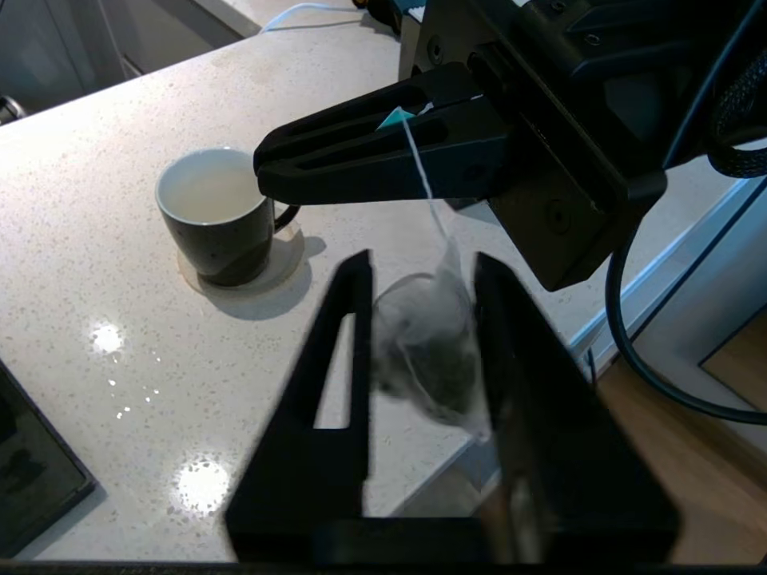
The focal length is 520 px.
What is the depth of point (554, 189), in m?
0.15
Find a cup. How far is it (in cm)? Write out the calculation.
Position in the image: (220, 218)
Opposite edges: (175, 162), (267, 260)
Size in the image = √((267 − 175)² + (260 − 162)²) = 134 px
Real size ≈ 10.7 cm
Depth = focal length × real size ÷ size in the image = 520 × 10.7 ÷ 134 = 41.5 cm
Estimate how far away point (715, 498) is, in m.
1.19
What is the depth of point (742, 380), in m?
1.25
